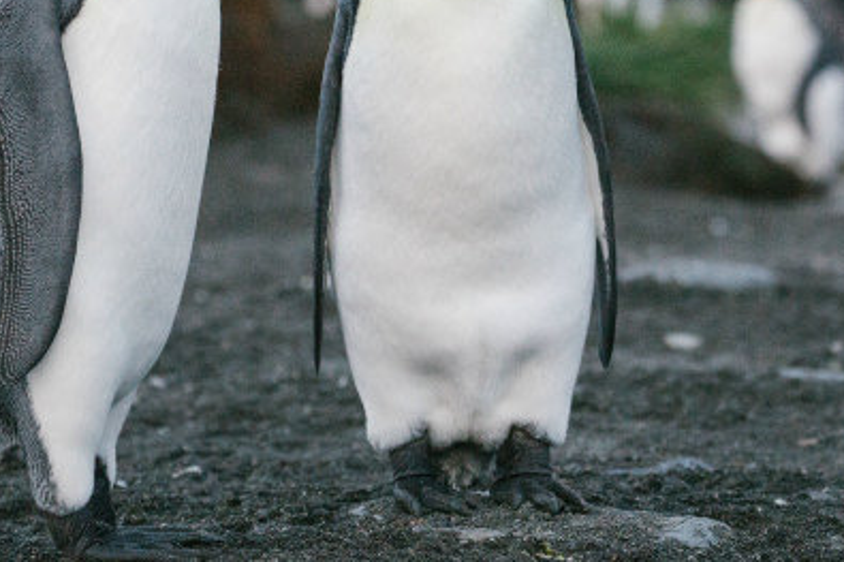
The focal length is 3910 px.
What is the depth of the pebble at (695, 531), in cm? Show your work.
Endpoints: (660, 528), (730, 535)
True size ≈ 12.4 cm
Size in pixels = sqrt((730 - 660)^2 + (535 - 528)^2) = 70 px
Depth = focal length * true size / size in pixels = 3910 * 12.4 / 70 = 692.6 cm
